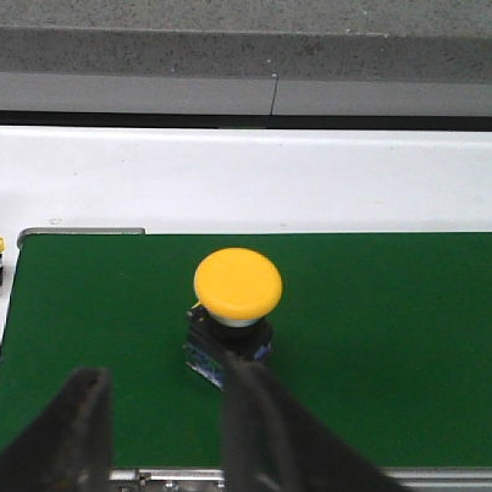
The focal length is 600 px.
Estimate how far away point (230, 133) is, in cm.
53.7
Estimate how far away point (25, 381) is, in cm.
31.0
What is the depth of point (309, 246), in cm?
36.8
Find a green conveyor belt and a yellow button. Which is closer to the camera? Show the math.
Green conveyor belt: pixel (413, 341), depth ≈ 32.6 cm
Yellow button: pixel (237, 281), depth ≈ 26.9 cm
Comparison: 26.9 < 32.6
Closer: yellow button
